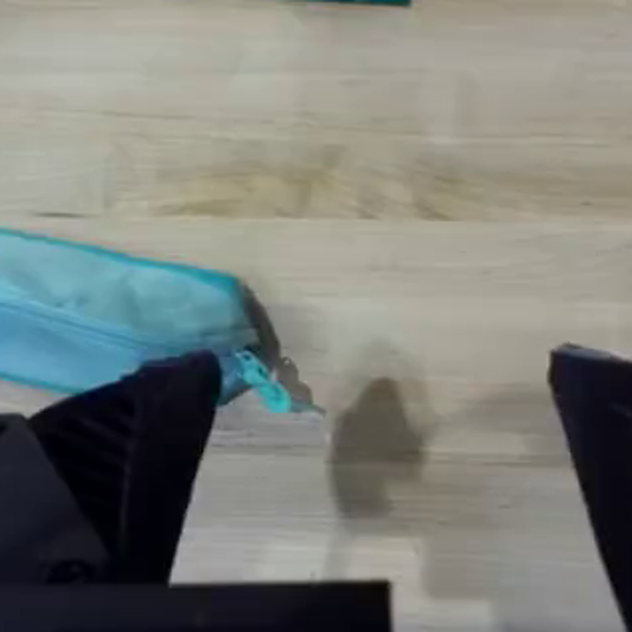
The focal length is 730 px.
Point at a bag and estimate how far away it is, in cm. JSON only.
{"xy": [40, 312], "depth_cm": 32.7}
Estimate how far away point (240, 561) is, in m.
0.394
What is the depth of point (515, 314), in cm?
40.4
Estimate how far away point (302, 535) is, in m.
0.393
